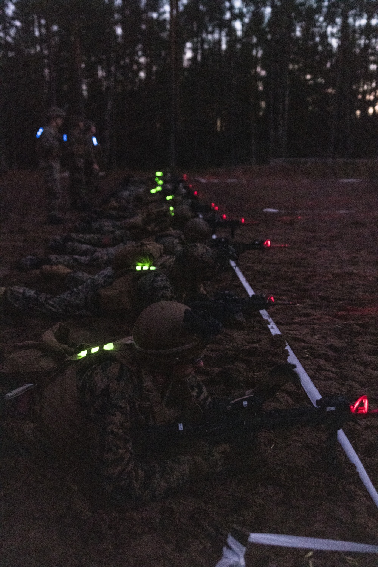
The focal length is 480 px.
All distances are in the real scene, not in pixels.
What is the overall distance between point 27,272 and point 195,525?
206 inches

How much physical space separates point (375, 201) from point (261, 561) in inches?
553

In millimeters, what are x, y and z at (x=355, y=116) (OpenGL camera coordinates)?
(10679, 10716, -30828)

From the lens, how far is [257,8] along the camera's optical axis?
107 feet

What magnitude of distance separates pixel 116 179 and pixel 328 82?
1869 centimetres

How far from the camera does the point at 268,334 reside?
4750 millimetres

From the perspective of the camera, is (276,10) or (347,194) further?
(276,10)

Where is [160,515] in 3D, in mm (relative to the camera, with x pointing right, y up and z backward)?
(-148, -1186, -2455)

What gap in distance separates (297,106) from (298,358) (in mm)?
31934

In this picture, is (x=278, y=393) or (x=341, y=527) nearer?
(x=341, y=527)

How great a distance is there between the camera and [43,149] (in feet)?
35.9

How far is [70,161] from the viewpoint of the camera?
12.3m

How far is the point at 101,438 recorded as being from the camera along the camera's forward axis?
2240 millimetres

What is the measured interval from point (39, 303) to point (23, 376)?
2.54m

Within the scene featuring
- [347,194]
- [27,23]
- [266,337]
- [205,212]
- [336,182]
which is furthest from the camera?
[27,23]

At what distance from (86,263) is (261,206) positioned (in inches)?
325

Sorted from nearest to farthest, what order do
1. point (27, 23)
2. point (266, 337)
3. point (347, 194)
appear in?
point (266, 337) < point (347, 194) < point (27, 23)

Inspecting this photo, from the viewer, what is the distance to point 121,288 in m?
4.77

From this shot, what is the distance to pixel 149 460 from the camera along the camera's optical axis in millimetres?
2707

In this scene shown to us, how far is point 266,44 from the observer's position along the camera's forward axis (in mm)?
32781

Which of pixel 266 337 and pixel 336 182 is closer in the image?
pixel 266 337

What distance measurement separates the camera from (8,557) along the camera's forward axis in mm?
2201

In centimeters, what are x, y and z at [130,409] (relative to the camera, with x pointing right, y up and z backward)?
(-28, -60, -230)
